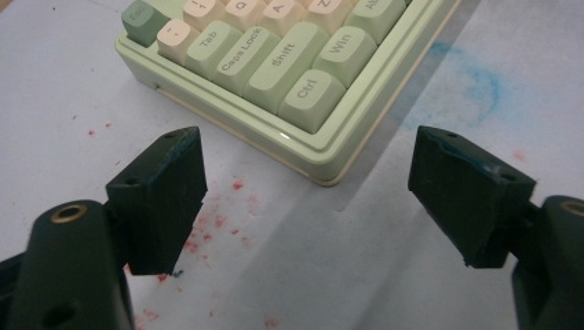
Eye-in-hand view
less depth (the point at (368, 22) vs the point at (540, 277)): point at (540, 277)
nearer the camera, the point at (55, 58) or the point at (57, 128): point at (57, 128)
estimated depth of the point at (270, 153) (centimeters): 13.3
est. distance the point at (57, 128) to the point at (55, 58) (centimeters): 7.5
farther from viewpoint the point at (226, 205) vs the point at (455, 147): point at (226, 205)
direct distance the point at (368, 22)–the point at (270, 153) (centimeters): 6.6
